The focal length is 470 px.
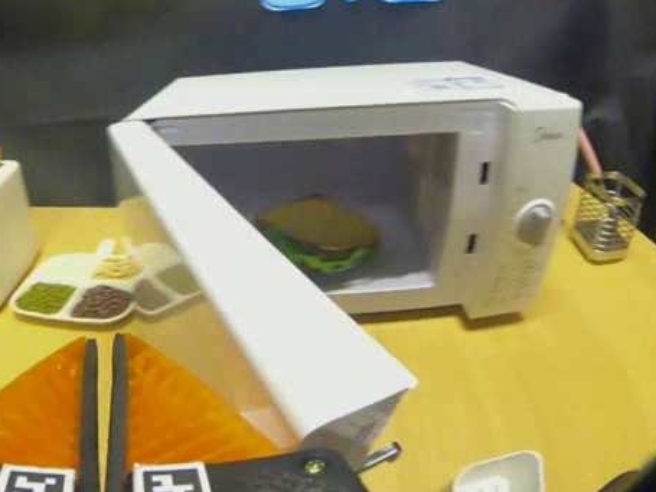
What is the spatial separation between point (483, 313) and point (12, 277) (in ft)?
1.783

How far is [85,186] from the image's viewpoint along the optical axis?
747 millimetres

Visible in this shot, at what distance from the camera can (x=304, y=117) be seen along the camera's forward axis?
0.370 meters

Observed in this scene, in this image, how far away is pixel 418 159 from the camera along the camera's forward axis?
52.3cm

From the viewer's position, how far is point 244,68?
70.8 centimetres

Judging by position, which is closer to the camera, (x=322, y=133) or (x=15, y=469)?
(x=15, y=469)

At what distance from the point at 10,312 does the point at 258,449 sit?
1.605 feet

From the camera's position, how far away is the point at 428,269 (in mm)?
489

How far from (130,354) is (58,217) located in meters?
0.683

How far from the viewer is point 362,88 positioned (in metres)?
0.437

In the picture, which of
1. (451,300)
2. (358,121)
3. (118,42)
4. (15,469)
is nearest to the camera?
(15,469)

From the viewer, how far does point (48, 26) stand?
61.0 cm

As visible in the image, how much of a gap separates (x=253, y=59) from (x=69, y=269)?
0.471 metres

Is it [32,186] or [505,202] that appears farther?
[32,186]

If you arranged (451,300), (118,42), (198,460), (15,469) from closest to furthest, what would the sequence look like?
(15,469)
(198,460)
(451,300)
(118,42)

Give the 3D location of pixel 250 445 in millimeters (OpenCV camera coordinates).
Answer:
(-12, 52, 99)

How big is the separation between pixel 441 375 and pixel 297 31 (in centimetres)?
61.1

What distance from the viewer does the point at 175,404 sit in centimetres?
11.0

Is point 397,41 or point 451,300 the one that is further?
point 397,41

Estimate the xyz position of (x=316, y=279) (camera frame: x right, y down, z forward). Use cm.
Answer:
(-1.0, 3.7, 47.9)

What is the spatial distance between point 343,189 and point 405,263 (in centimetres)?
15.5

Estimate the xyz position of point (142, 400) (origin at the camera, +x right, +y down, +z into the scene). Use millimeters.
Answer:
(-42, 47, 109)

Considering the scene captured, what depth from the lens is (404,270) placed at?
491 millimetres
